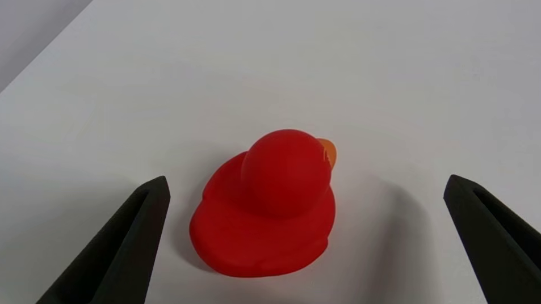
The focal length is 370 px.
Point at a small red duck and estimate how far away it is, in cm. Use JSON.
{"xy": [262, 220], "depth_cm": 11.7}
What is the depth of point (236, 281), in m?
0.132
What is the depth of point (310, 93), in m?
0.162
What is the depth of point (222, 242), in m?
0.116
